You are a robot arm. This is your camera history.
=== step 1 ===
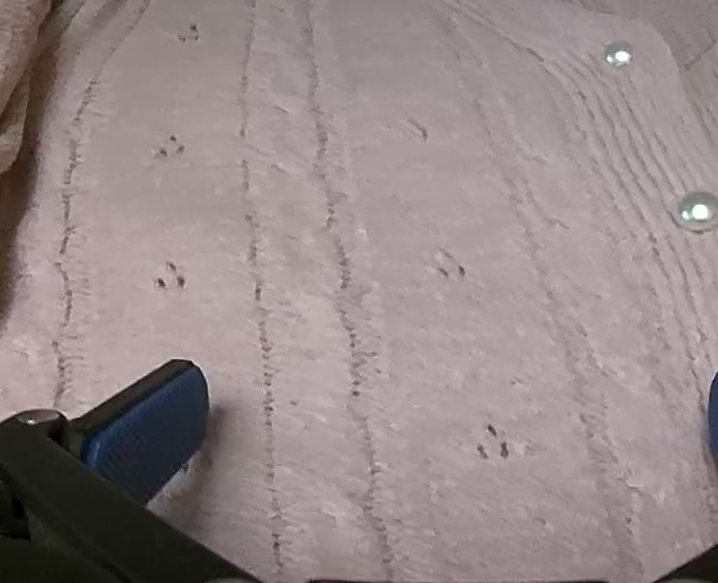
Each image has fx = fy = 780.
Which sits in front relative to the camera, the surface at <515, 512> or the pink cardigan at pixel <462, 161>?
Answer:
The surface at <515, 512>
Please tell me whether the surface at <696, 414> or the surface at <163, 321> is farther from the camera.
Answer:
The surface at <163, 321>
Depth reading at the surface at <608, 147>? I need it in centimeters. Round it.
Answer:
21 centimetres
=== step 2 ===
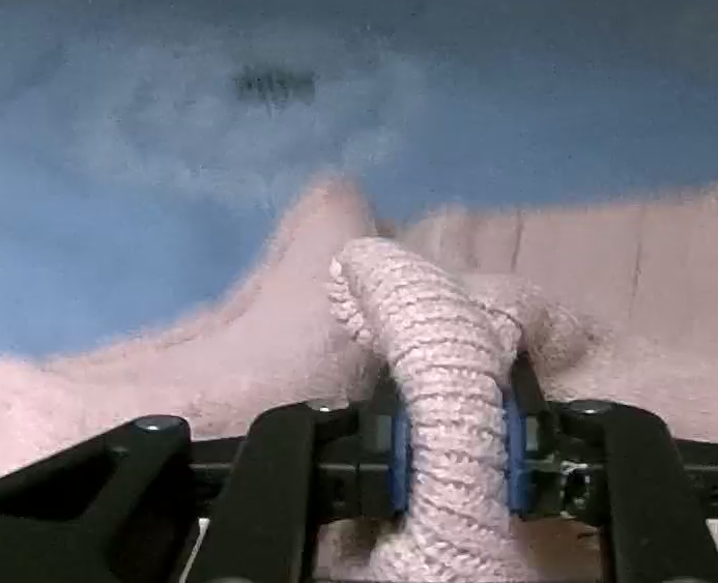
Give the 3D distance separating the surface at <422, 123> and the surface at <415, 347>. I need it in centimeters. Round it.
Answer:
24 centimetres
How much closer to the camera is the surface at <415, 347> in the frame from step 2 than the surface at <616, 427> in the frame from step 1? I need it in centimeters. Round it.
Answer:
3 centimetres
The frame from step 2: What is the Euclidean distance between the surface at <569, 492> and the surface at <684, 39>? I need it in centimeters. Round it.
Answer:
44 centimetres
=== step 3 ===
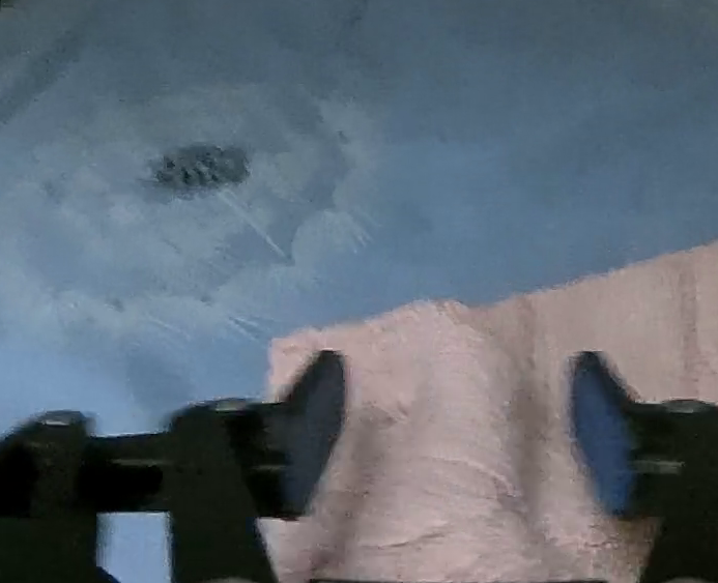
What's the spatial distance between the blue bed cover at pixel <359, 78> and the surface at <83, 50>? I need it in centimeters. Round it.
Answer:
19 centimetres
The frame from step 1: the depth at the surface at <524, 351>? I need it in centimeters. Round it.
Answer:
17 centimetres
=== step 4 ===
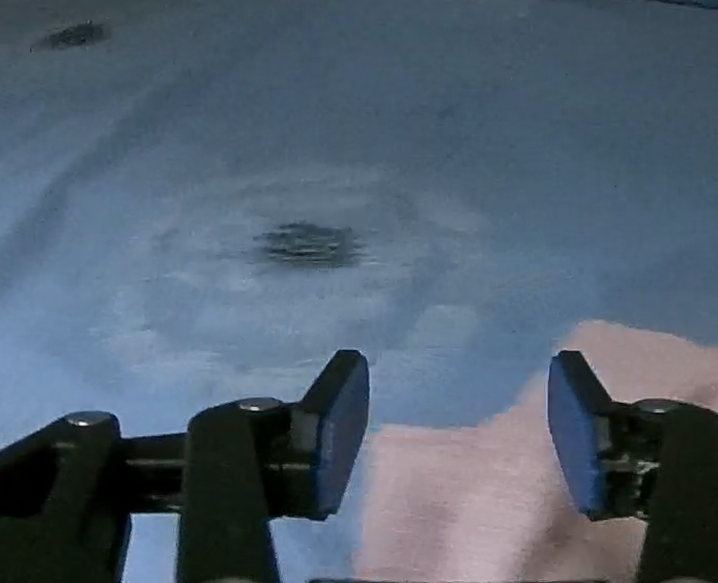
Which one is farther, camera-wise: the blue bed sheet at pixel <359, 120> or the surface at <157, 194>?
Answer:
The blue bed sheet at pixel <359, 120>
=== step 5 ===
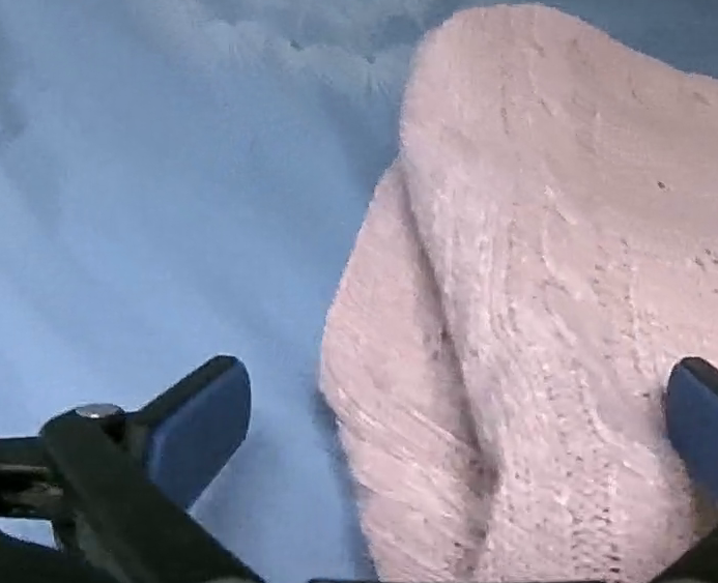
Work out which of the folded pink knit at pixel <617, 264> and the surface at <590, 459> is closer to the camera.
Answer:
The surface at <590, 459>
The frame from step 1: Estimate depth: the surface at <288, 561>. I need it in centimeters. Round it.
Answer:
15 centimetres
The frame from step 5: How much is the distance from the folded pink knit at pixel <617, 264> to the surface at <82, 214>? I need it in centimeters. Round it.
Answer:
16 centimetres
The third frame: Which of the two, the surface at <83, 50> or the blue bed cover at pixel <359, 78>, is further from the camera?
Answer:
The surface at <83, 50>
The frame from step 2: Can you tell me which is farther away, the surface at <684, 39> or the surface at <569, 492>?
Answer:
The surface at <684, 39>
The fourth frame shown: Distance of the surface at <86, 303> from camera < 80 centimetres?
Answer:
Yes
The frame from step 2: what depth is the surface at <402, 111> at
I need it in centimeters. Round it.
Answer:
37 centimetres
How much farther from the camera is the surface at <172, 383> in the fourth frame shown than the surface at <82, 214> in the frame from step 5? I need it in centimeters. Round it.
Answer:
6 centimetres
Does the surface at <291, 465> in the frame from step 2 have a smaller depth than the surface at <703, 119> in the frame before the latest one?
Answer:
Yes
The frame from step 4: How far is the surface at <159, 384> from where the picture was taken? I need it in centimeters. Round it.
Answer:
29 centimetres
